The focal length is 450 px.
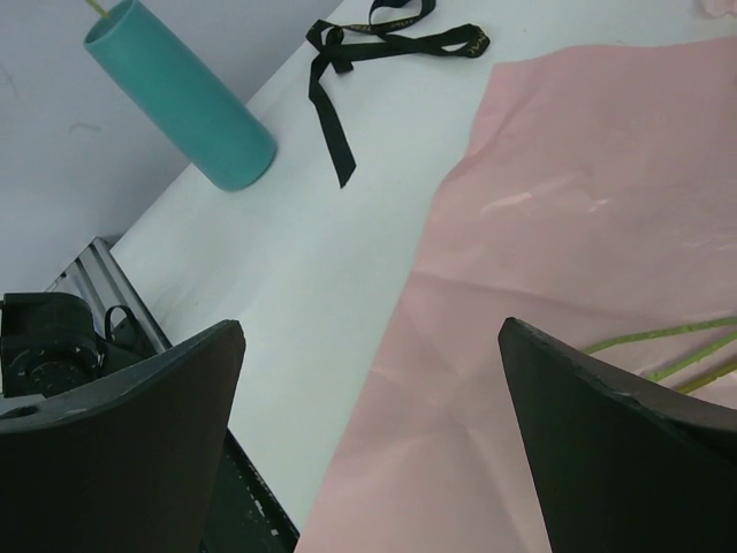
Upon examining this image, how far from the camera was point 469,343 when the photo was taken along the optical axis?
13.90 inches

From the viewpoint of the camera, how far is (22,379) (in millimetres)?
360

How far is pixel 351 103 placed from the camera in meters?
0.569

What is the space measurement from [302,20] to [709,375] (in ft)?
2.351

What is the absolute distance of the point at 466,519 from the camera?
29.7cm

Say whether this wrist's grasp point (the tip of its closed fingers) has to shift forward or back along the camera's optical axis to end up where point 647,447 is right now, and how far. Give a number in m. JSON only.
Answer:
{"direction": "back", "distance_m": 0.080}

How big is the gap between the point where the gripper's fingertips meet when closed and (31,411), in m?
0.093

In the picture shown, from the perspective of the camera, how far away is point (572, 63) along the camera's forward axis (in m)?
0.440

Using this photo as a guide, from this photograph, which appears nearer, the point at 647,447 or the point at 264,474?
the point at 647,447

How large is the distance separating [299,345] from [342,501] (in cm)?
14.5

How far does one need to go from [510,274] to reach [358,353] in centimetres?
14.4

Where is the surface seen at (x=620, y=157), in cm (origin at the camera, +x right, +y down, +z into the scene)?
(20.5, -10.2, 37.1)

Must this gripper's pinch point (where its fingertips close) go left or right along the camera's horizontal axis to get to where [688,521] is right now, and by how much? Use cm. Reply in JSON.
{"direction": "right", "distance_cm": 4.7}

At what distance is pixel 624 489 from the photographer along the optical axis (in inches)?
3.00

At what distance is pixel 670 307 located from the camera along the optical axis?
304 millimetres

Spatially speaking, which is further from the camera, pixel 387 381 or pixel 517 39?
pixel 517 39

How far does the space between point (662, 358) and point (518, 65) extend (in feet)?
1.103

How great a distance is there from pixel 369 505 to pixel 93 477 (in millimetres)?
290

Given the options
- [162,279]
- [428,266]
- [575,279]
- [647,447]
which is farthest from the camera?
[162,279]

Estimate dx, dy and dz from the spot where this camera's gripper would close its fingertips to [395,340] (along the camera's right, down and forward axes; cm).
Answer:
(2.0, 3.4, 23.2)

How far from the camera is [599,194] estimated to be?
1.192 ft

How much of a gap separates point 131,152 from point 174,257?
7.98 inches

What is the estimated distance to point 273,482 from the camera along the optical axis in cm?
37.2

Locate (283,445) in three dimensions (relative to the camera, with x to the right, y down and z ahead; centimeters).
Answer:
(-7.7, 14.1, 38.3)

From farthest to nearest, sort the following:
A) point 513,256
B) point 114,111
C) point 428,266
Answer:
point 114,111 > point 428,266 > point 513,256

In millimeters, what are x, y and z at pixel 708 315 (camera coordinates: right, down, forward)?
(220, 23, 292)

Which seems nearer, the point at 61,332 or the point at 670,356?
the point at 670,356
